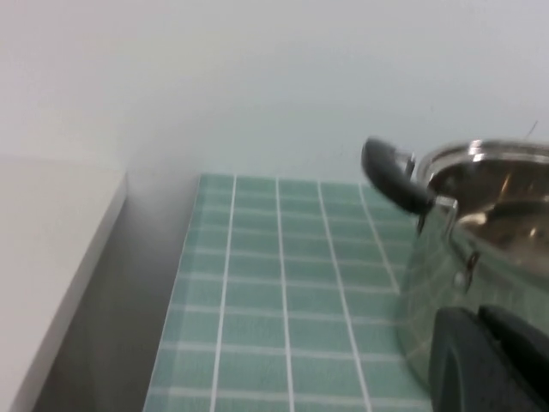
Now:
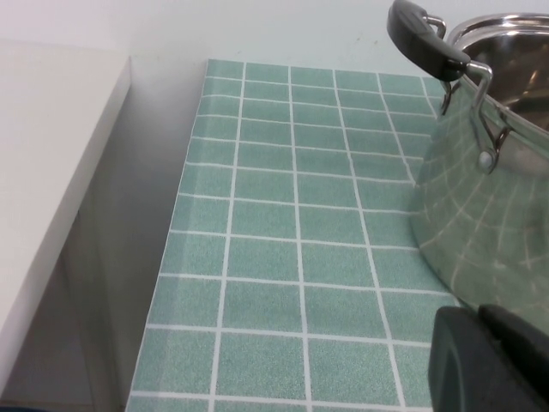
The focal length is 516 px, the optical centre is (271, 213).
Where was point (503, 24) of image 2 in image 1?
[469, 151]
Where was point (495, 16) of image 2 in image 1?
[461, 143]
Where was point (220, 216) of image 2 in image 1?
[210, 327]
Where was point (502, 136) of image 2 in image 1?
[473, 258]
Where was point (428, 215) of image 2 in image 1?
[412, 326]
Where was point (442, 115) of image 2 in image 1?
[419, 232]
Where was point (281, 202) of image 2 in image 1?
[271, 314]
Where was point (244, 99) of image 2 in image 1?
[235, 211]
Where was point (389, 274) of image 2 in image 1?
[378, 385]
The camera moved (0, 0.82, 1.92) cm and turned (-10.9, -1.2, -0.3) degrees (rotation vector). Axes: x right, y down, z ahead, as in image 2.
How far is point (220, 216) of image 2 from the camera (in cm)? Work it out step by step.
In image 1: (210, 327)
Lens distortion: small
Without the rotation = (210, 327) rotated by (10.9, 1.2, 0.3) degrees = (222, 227)
Parallax in y = 227 − 216 = 11 px
Pixels from centre = 227 − 213 = 14 px
Depth = (focal length × move down − pixels from centre × move ahead) ÷ parallax = (516 × 0.82 − 14 × 1.92) ÷ 11 = (423.12 − 26.88) ÷ 11 = 396.24 ÷ 11 = 36.0 cm
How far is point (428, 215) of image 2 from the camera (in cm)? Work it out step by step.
In image 1: (412, 326)
Lens distortion: small
Without the rotation = (412, 326) rotated by (10.9, 1.2, 0.3) degrees = (420, 227)
Parallax in y = 227 − 215 = 12 px
Pixels from centre = 227 − 213 = 14 px
Depth = (focal length × move down − pixels from centre × move ahead) ÷ parallax = (516 × 0.82 − 14 × 1.92) ÷ 12 = (423.12 − 26.88) ÷ 12 = 396.24 ÷ 12 = 33.0 cm
